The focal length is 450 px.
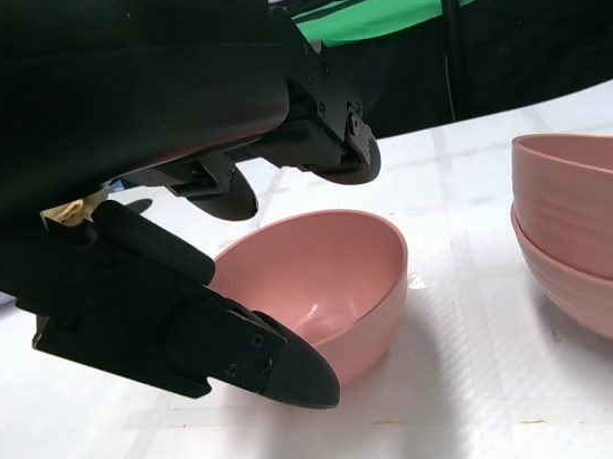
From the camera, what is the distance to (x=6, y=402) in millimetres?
300

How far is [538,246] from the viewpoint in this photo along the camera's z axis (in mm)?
190

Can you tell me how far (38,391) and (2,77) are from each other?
1.030 feet

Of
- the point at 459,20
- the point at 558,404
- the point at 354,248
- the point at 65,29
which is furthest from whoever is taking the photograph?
the point at 459,20

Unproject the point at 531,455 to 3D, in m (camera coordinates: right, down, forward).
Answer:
(0.087, 0.088, 0.170)

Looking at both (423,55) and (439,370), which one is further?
(423,55)

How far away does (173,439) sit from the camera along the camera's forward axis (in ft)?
0.75

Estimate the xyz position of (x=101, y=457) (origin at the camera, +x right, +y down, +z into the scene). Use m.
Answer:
(-0.111, 0.123, 0.233)

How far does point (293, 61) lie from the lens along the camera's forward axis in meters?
0.11

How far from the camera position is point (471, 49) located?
2.300ft

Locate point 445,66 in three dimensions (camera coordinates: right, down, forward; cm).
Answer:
(22.5, -26.4, 72.3)

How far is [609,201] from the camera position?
15.1 centimetres

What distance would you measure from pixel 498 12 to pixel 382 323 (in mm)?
661

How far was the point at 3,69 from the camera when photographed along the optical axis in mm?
54

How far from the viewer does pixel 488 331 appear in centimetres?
22.8

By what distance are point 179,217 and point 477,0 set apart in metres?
0.55

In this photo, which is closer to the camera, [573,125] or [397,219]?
[397,219]

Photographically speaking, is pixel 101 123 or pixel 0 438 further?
pixel 0 438

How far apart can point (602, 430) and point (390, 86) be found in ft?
2.13

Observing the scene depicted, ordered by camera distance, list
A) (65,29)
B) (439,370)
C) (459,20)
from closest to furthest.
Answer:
(65,29), (439,370), (459,20)

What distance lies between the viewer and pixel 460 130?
46.1 centimetres

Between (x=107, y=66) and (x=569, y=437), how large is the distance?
7.88 inches

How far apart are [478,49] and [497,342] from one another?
23.99 inches
